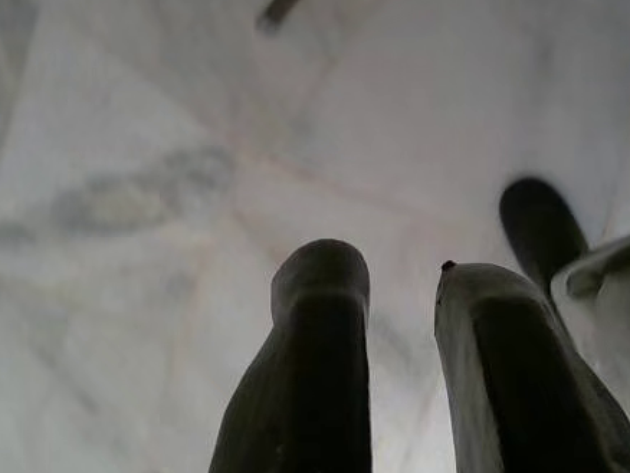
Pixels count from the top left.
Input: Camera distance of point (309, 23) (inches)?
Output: Looks like 26.4 inches.
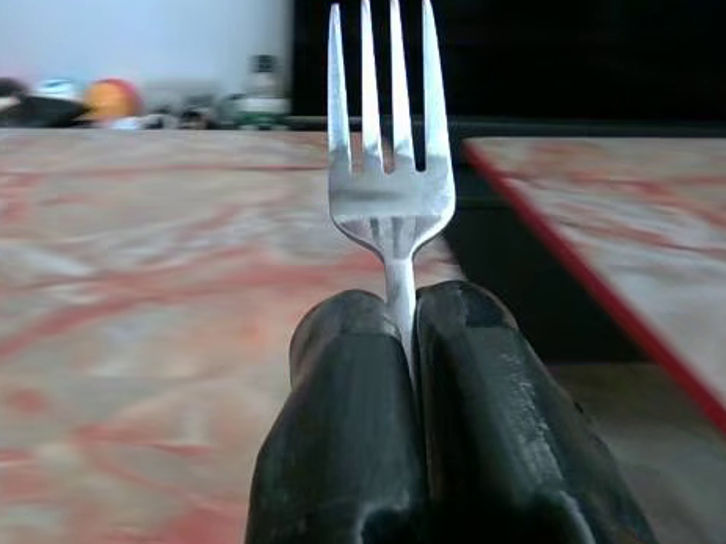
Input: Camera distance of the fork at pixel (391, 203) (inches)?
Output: Looks like 4.7 inches.
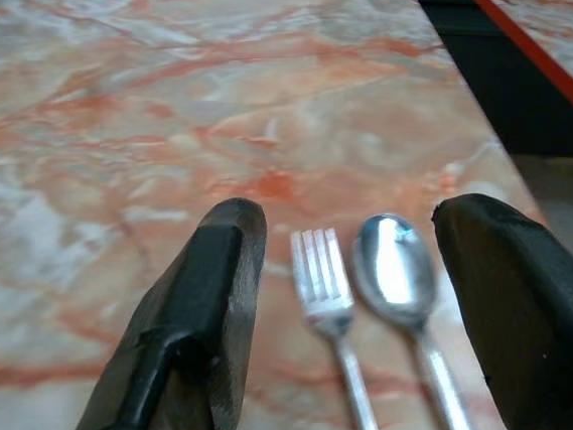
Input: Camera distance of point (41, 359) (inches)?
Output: Looks like 6.3 inches.
